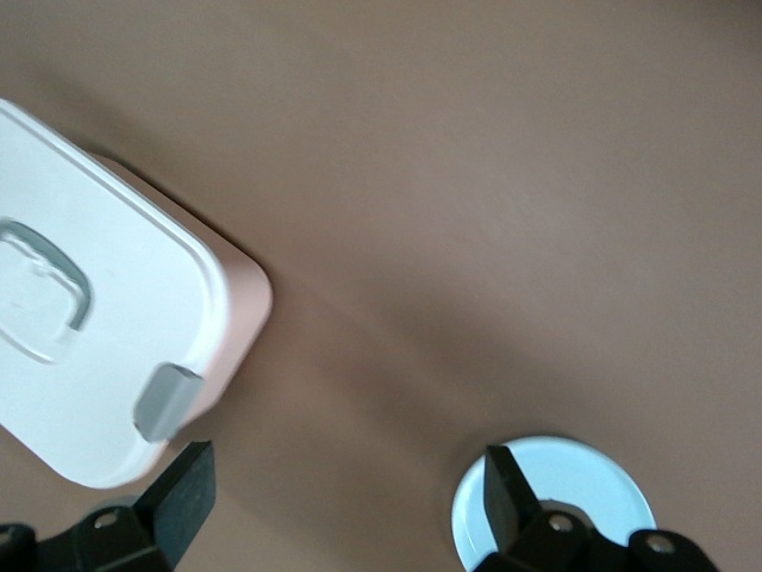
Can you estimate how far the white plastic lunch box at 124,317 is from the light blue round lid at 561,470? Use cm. 41.7 centimetres
